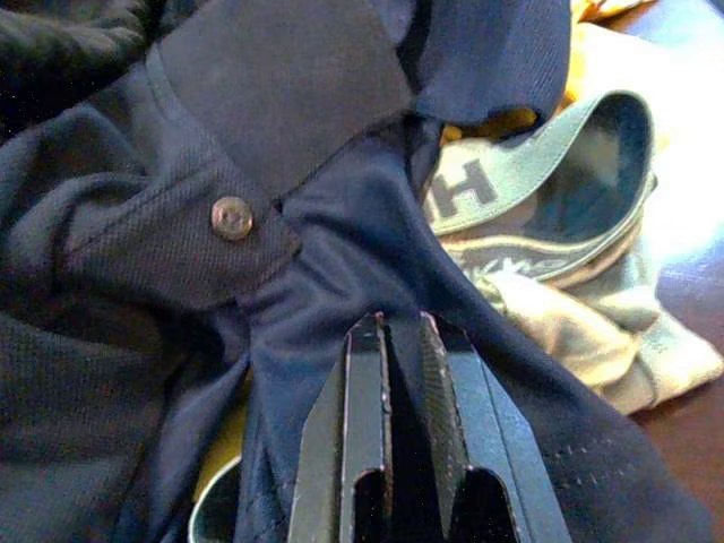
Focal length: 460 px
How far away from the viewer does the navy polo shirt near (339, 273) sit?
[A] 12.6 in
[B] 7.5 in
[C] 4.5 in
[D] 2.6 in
C

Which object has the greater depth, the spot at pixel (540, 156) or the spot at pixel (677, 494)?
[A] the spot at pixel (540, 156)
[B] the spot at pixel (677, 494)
A

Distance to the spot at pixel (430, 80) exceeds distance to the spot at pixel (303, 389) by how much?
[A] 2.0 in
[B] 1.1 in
B

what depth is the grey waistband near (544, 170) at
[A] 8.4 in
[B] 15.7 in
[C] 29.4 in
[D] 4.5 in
D

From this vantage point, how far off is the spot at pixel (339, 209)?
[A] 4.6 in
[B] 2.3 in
A

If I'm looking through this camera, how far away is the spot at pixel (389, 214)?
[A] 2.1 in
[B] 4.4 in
B

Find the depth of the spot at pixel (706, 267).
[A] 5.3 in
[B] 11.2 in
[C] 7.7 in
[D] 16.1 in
A

